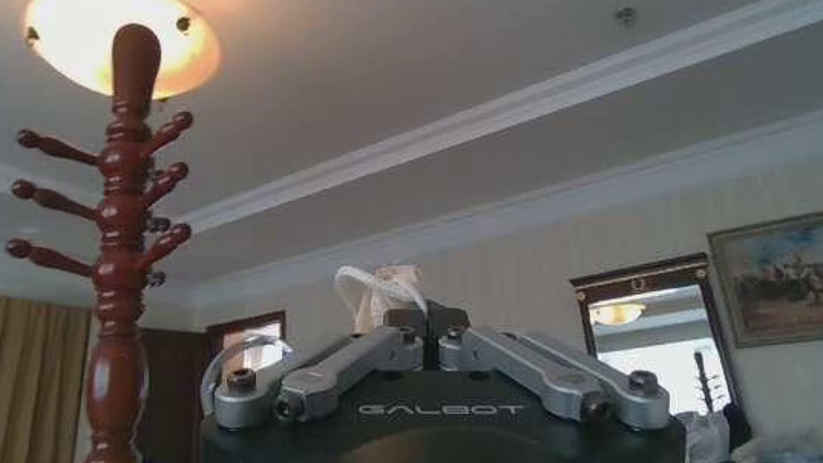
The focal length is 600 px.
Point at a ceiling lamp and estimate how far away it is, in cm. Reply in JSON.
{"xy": [610, 315], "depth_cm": 337.4}
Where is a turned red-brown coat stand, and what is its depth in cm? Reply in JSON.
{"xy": [120, 272], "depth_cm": 90.8}
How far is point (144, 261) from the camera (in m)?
0.90
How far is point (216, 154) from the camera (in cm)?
336.1
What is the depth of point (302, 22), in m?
2.36
